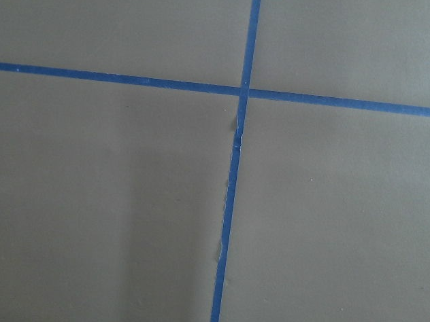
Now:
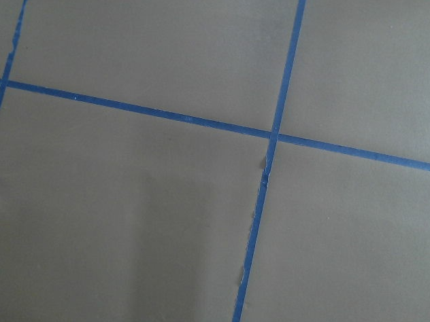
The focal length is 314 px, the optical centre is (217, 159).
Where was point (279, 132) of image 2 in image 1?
[250, 86]
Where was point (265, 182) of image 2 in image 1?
[237, 145]
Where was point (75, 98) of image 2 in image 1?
[17, 69]
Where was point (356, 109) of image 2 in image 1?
[337, 51]
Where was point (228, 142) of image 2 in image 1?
[193, 104]
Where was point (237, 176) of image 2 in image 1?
[206, 141]
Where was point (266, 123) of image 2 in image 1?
[234, 79]
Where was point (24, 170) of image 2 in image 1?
out of view
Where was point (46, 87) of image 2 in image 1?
out of view
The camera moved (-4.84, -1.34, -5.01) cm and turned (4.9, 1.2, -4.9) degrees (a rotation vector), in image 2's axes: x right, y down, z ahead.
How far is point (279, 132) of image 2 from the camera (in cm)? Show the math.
In image 1: (250, 86)
Lens distortion: small
Without the rotation = (250, 86) rotated by (-4.9, -1.2, 4.9) degrees = (248, 117)
Disparity in x = 248 − 279 = -31 px
Pixels from centre = 248 − 217 = 31 px
Depth = (focal length × move right − pixels from centre × move ahead) / disparity = (314 × (-4.84) − 31 × (-5.01)) / (-31) = (-1519.76 − (-155.31)) / (-31) = -1364.45 / (-31) = 44.0 cm
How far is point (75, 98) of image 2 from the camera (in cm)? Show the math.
In image 1: (17, 69)
Lens distortion: small
Without the rotation = (17, 69) rotated by (-4.9, -1.2, 4.9) degrees = (20, 80)
Disparity in x = 20 − 75 = -55 px
Pixels from centre = 20 − 217 = -197 px
Depth = (focal length × move right − pixels from centre × move ahead) / disparity = (314 × (-4.84) − (-197) × (-5.01)) / (-55) = (-1519.76 − 986.97) / (-55) = -2506.73 / (-55) = 45.6 cm
